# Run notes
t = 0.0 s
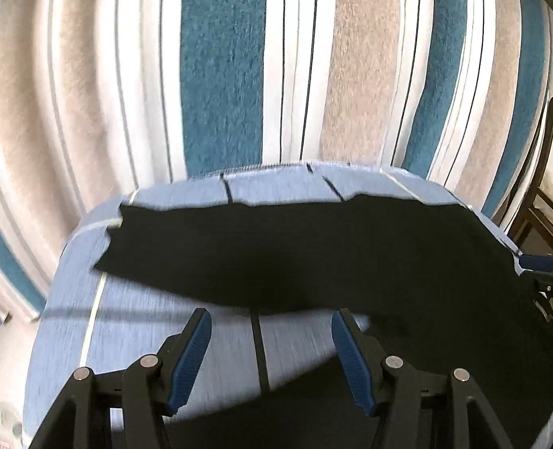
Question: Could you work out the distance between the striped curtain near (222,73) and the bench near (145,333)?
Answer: Between the striped curtain near (222,73) and the bench near (145,333), the distance is 364 millimeters.

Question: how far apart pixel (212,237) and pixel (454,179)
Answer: The segment joining pixel (212,237) and pixel (454,179) has a length of 660 millimeters.

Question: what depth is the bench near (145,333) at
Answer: In camera coordinates, the bench near (145,333) has a depth of 180 millimeters.

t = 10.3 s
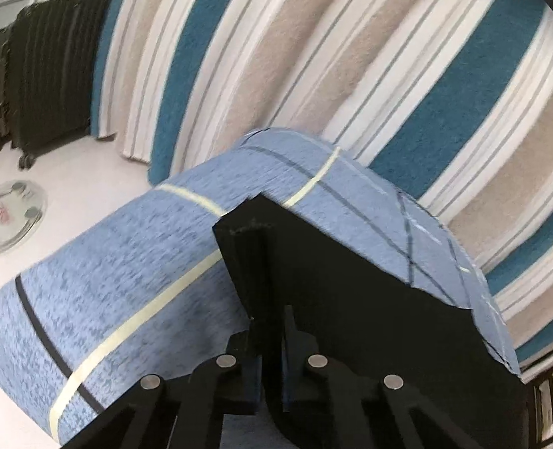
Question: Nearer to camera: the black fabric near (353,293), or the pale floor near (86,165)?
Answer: Of the pale floor near (86,165) and the black fabric near (353,293), the one nearer the lens is the black fabric.

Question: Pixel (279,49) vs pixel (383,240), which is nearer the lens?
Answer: Of pixel (279,49) and pixel (383,240), the shallower in depth is pixel (383,240).

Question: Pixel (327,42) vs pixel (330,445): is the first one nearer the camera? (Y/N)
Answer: N

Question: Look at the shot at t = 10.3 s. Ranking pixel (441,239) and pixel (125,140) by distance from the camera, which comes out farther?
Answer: Of pixel (441,239) and pixel (125,140), the camera is farther from pixel (125,140).

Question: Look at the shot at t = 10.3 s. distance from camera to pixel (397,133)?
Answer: The range from the camera to pixel (397,133) is 483 millimeters.

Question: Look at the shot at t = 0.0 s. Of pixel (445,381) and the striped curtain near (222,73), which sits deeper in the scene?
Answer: Of the pair pixel (445,381) and the striped curtain near (222,73), the one farther out is the striped curtain near (222,73).

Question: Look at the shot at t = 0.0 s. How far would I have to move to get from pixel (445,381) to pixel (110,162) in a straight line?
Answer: In the real scene, pixel (445,381) and pixel (110,162) are separated by 485 millimeters, point to point.

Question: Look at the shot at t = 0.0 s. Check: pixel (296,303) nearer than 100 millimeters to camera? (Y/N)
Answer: N

